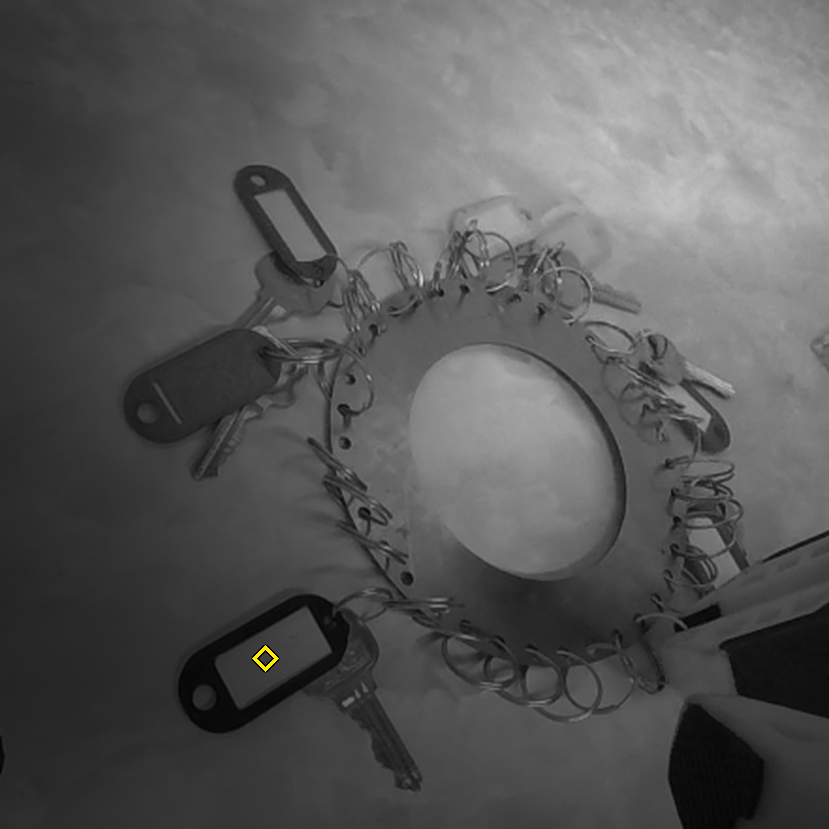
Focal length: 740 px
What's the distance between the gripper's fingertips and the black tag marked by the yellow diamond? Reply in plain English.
The separation between the fingertips and the black tag marked by the yellow diamond measures 10.3 cm.
